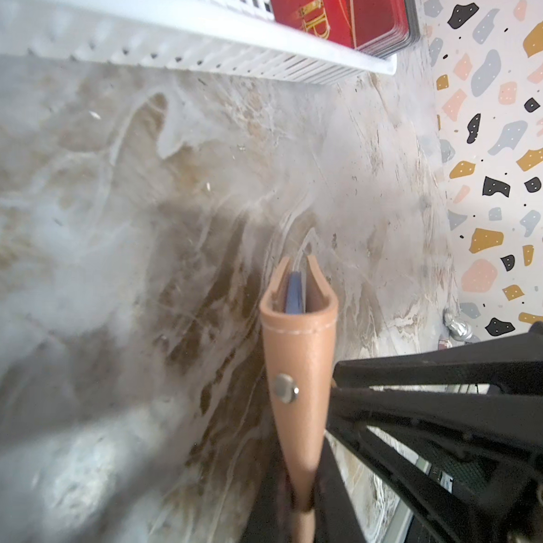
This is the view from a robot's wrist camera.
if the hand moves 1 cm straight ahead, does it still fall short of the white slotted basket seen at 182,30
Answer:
Yes.
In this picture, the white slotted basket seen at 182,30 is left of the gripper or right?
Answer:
left
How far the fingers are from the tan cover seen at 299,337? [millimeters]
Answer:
46
